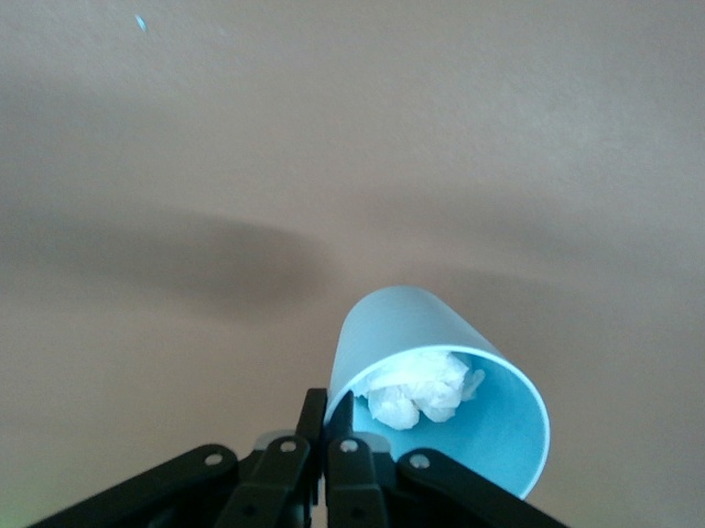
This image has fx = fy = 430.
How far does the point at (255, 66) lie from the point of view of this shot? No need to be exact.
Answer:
Approximately 28 centimetres
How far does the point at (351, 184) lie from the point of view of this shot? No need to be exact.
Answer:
Approximately 31 centimetres
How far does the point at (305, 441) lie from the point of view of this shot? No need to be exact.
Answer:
Approximately 12 centimetres
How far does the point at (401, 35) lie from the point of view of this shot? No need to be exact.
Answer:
Approximately 28 centimetres
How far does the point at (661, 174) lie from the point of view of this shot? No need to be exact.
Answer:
Approximately 33 centimetres
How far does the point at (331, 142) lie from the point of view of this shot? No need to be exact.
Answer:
Approximately 30 centimetres
